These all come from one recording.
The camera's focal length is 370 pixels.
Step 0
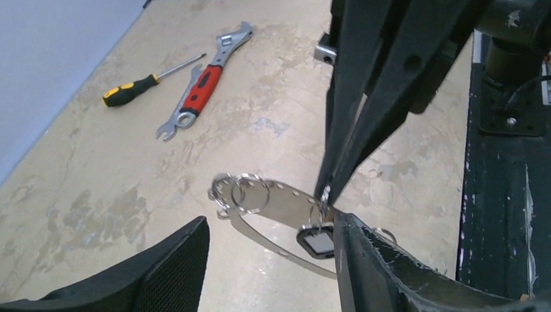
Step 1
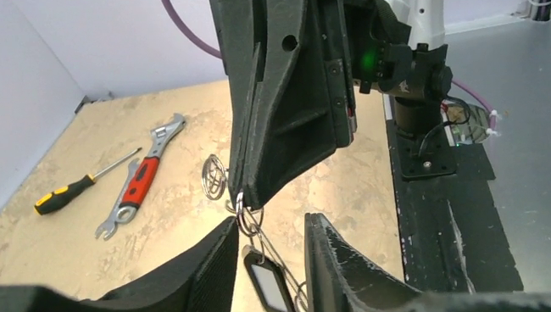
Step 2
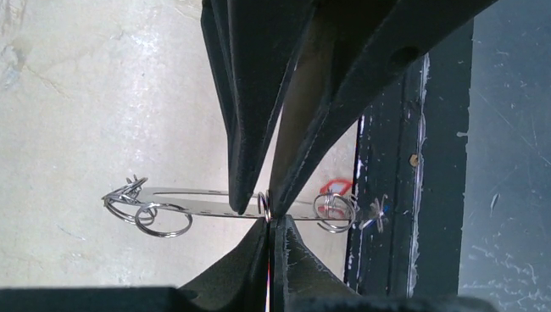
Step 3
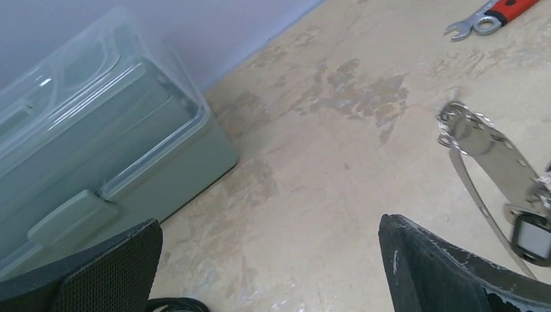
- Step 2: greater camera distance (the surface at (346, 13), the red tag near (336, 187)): red tag near (336, 187)
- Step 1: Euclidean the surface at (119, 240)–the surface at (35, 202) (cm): 24.8
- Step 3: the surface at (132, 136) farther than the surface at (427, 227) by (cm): 6.2
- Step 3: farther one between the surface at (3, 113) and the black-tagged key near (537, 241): surface at (3, 113)
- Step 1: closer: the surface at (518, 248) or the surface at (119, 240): surface at (518, 248)
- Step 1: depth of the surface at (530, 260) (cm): 35.6
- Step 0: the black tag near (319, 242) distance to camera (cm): 20.7
